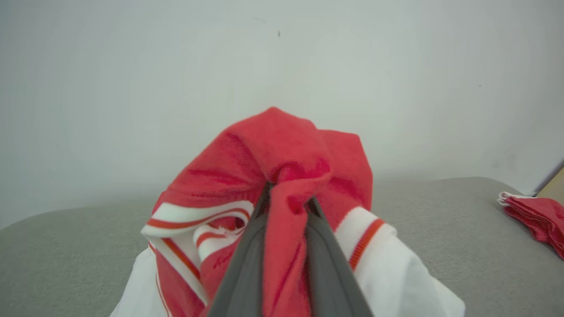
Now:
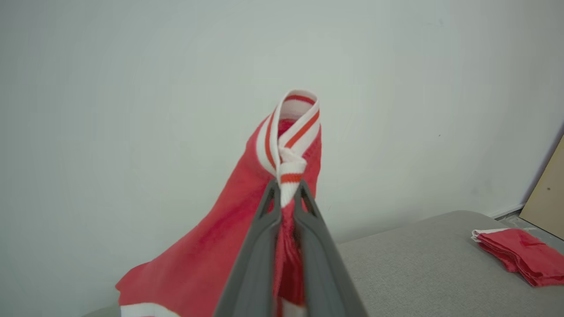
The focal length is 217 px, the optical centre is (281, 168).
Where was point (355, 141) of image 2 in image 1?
[383, 69]
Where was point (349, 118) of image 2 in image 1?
[382, 34]
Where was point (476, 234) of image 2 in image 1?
[505, 197]
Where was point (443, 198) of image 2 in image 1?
[461, 165]
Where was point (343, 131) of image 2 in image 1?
[371, 52]
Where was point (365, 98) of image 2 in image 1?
[406, 11]
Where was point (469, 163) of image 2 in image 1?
[501, 130]
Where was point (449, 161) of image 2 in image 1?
[480, 122]
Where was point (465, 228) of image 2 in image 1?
[489, 192]
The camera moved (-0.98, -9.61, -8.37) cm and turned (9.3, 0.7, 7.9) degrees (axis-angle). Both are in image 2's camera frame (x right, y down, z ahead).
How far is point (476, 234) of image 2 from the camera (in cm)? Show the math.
In image 1: (505, 197)
Lens distortion: too large to triangulate
Depth by eye ~ 49.9 cm
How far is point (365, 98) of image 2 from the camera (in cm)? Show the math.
In image 1: (406, 11)
Lens distortion: too large to triangulate
Depth by eye ~ 55.5 cm
